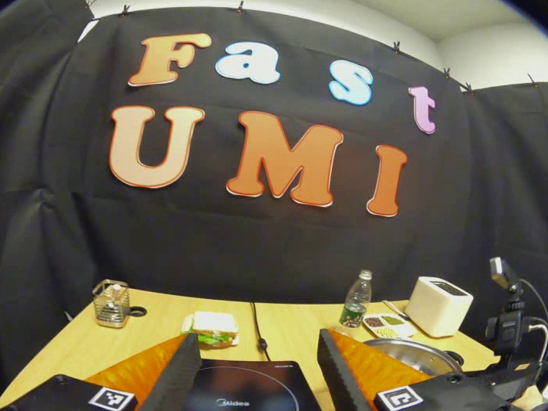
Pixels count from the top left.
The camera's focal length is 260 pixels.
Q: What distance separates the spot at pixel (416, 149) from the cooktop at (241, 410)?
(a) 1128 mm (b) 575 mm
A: a
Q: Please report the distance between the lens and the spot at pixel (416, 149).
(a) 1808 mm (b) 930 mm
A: b
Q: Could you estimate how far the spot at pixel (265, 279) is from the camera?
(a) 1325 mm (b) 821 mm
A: b
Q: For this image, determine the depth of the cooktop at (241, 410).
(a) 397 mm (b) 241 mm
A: b
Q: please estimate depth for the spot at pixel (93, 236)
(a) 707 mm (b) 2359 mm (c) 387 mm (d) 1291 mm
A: a
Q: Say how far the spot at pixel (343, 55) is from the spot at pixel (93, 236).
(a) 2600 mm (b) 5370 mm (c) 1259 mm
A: c
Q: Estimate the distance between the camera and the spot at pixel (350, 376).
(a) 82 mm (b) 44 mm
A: a
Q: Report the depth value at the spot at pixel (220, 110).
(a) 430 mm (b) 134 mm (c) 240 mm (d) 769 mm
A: d
